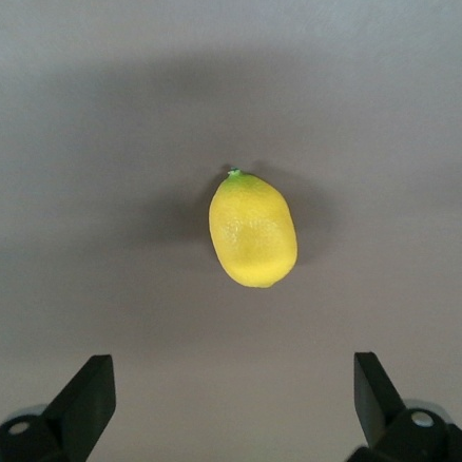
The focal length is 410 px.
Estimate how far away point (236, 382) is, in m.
0.42
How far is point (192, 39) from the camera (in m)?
0.29
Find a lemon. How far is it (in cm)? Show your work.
Pixel: (253, 235)
Edge pixels: (233, 168), (268, 286)
Apparent size = √((268 − 233)² + (286 − 168)²) = 123 px
True size ≈ 9.4 cm
Depth = focal length × true size ÷ apparent size = 410 × 9.4 ÷ 123 = 31.3 cm
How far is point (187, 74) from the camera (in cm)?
30.0
